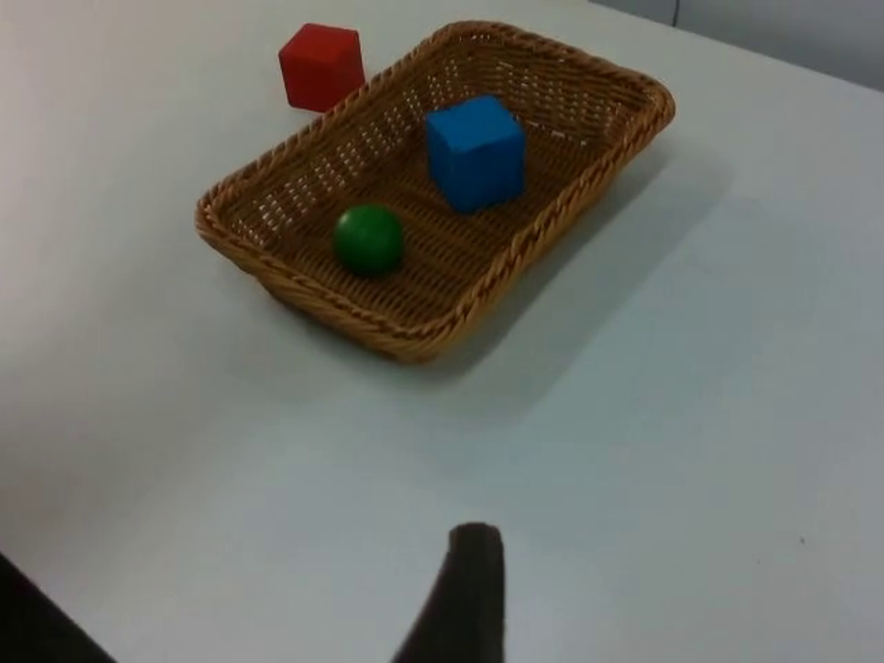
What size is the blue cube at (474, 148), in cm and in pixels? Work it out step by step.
Physical size: about 6.9 cm
Edge pixels: (460, 104), (493, 204)
Size in pixels = sqrt((493 - 460)^2 + (204 - 104)^2) = 105 px
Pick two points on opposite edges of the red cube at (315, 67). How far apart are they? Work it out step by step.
Physical size: about 6.2 cm
Edge pixels: (282, 72), (360, 61)
Size in pixels = sqrt((360 - 282)^2 + (72 - 61)^2) = 79 px
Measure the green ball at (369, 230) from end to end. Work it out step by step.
Physical size: about 4.4 cm
Edge pixels: (369, 205), (369, 275)
Size in pixels = 275 - 205 = 70 px
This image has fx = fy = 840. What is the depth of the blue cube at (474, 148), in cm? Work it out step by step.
Distance = focal length * physical size / size in pixels = 840 * 6.9 / 105 = 55.2 cm
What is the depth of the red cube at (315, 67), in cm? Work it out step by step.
Distance = focal length * physical size / size in pixels = 840 * 6.2 / 79 = 65.9 cm
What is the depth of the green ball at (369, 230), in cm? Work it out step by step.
Distance = focal length * physical size / size in pixels = 840 * 4.4 / 70 = 52.8 cm
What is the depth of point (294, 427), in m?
0.48
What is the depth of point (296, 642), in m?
0.40
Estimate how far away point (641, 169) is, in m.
0.63
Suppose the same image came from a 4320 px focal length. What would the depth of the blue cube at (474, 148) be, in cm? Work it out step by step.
Distance = focal length * physical size / size in pixels = 4320 * 6.9 / 105 = 283.9 cm
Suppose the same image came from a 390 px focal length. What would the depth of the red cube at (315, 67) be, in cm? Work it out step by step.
Distance = focal length * physical size / size in pixels = 390 * 6.2 / 79 = 30.6 cm
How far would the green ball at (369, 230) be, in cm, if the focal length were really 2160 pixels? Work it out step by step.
Distance = focal length * physical size / size in pixels = 2160 * 4.4 / 70 = 135.8 cm
